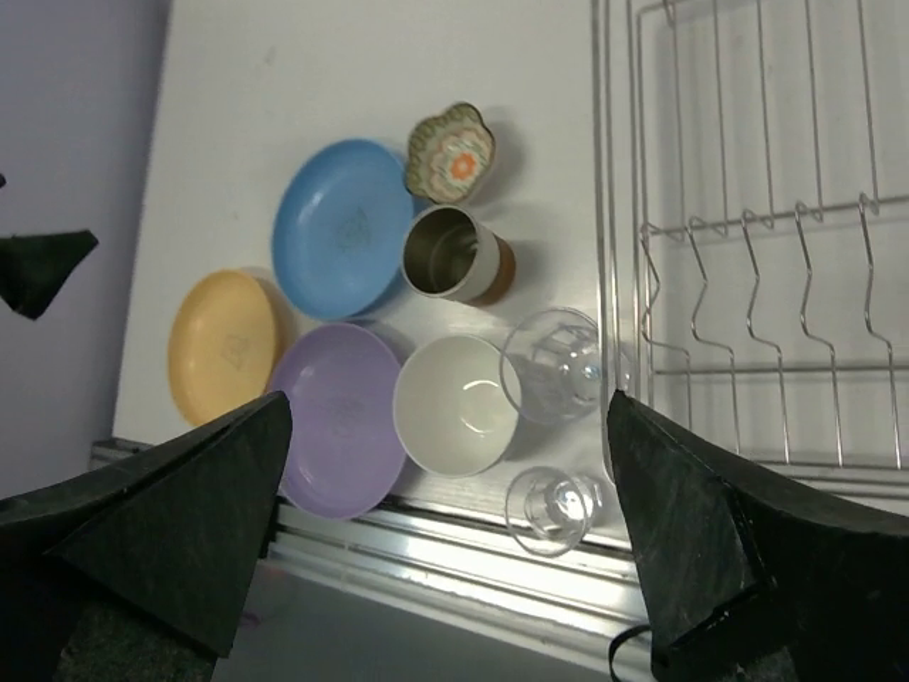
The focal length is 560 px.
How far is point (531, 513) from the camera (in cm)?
47.8
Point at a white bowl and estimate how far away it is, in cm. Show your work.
Pixel: (456, 419)
Edge pixels: (432, 342), (473, 474)
Size in pixels = √((473 − 432)² + (474 − 342)²) = 138 px
True size ≈ 12.1 cm
Distance from the camera = focal length × true size / size in pixels = 560 × 12.1 / 138 = 49.1 cm
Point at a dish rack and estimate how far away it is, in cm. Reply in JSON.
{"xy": [769, 105], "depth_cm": 42.3}
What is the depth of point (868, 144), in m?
0.388
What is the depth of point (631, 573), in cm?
43.0
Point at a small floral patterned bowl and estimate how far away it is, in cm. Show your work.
Pixel: (449, 145)
Edge pixels: (408, 152), (493, 152)
Size in pixels = 493 − 408 = 85 px
True size ≈ 8.5 cm
Distance from the camera = focal length × true size / size in pixels = 560 × 8.5 / 85 = 56.0 cm
